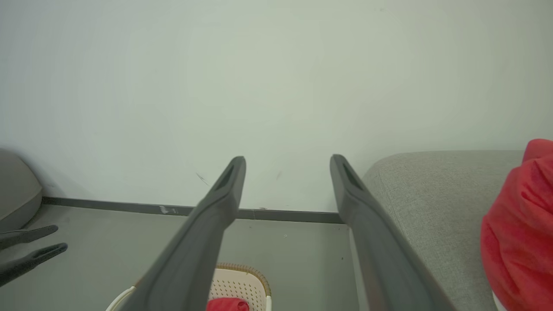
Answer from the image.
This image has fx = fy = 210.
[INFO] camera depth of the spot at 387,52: 41.8 centimetres
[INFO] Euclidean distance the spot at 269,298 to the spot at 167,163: 50.5 centimetres
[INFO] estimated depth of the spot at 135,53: 49.5 centimetres
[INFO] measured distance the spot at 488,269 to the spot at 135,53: 72.1 centimetres
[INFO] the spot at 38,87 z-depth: 58.8 centimetres
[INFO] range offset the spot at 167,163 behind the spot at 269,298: 28.0 centimetres
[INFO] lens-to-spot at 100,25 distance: 47.1 centimetres
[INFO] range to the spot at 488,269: 19.7 centimetres
